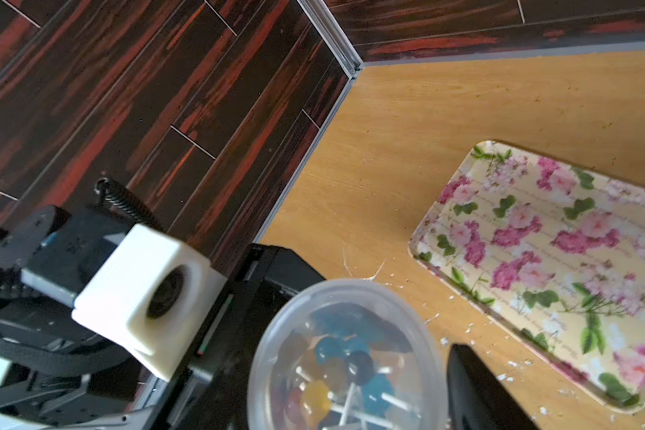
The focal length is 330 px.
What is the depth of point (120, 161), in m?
0.60
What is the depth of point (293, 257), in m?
0.18
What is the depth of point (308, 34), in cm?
82.6
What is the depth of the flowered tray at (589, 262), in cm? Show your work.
Real size ≈ 21.2 cm
Edge pixels: (519, 337), (616, 180)
Size in pixels = √((616 − 519)² + (337 − 180)²) = 185 px
Depth = focal length × real size ÷ size in pixels = 330 × 21.2 ÷ 185 = 37.8 cm
